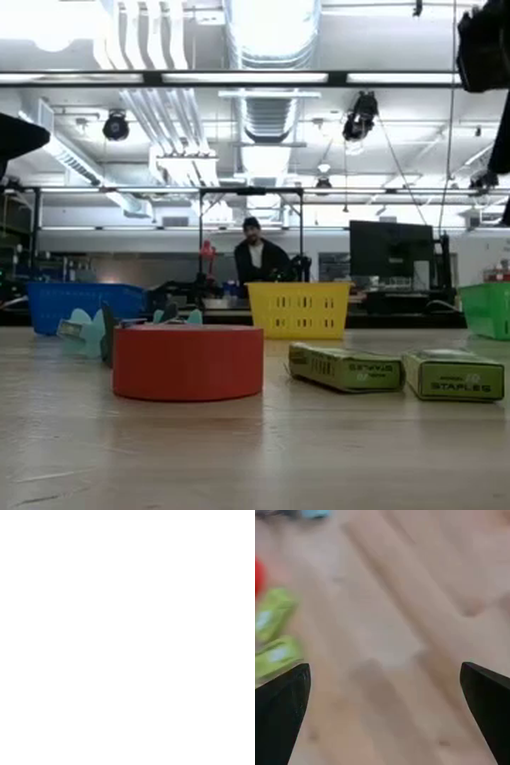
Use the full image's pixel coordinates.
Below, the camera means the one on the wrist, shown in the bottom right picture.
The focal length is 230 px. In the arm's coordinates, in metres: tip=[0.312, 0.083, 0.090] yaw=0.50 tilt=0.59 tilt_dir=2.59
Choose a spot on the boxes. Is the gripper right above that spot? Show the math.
Boxes: pixel (277, 654)
Going straight down, the gripper lands at: (417, 674)
Error right in the image ≈ -0.135 m
Error up in the image ≈ 0.018 m
Image right, in the arm's axes = (cos(yaw), sin(yaw)) = (cos(0.50), sin(0.50)) = (0.878, 0.479)
Image up, in the arm's axes = (-sin(yaw), cos(yaw)) = (-0.479, 0.878)
Move = error right × image right + error up × image up = -0.135 × (0.878, 0.479) + 0.018 × (-0.479, 0.878) = (-0.127, -0.049) m
Goal = tip + move = (0.312, 0.083) + (-0.127, -0.049) = (0.185, 0.034) m
Length of the move = √((-0.127)² + (-0.049)²) = 0.136 m
Lined up (within 0.02 m)? 0.136 ≥ 0.02, so no
